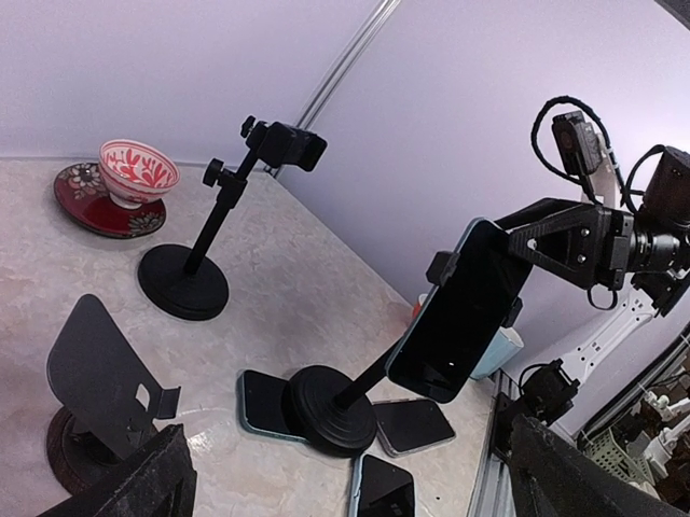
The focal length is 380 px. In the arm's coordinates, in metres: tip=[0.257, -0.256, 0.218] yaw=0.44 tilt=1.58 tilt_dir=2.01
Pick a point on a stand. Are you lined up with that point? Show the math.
Stand: pixel (180, 279)
Where the gripper would land if lowered vertically: below the image
Gap right in the image ≈ -0.095 m
Gap up in the image ≈ 0.287 m
Image right, in the arm's axes = (cos(yaw), sin(yaw)) = (cos(0.44), sin(0.44)) = (0.905, 0.426)
Image up, in the arm's axes = (-sin(yaw), cos(yaw)) = (-0.426, 0.905)
Move = gap right * image right + gap up * image up = -0.095 * (0.905, 0.426) + 0.287 * (-0.426, 0.905) = (-0.208, 0.219) m
New position = tip + move = (0.257, -0.256) + (-0.208, 0.219) = (0.049, -0.037) m
Distance to move = sqrt((-0.208)^2 + 0.219^2) = 0.302 m
Lined up (within 0.02 m)? 0.302 >= 0.02, so no
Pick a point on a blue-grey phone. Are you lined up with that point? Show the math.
Blue-grey phone: pixel (260, 390)
Where the gripper would land if lowered vertically: below the image
Gap right in the image ≈ 0.031 m
Gap up in the image ≈ 0.201 m
Image right, in the arm's axes = (cos(yaw), sin(yaw)) = (cos(0.44), sin(0.44)) = (0.905, 0.426)
Image up, in the arm's axes = (-sin(yaw), cos(yaw)) = (-0.426, 0.905)
Move = gap right * image right + gap up * image up = 0.031 * (0.905, 0.426) + 0.201 * (-0.426, 0.905) = (-0.058, 0.195) m
New position = tip + move = (0.257, -0.256) + (-0.058, 0.195) = (0.199, -0.061) m
Distance to move = sqrt((-0.058)^2 + 0.195^2) = 0.203 m
Lined up (within 0.02 m)? 0.203 >= 0.02, so no
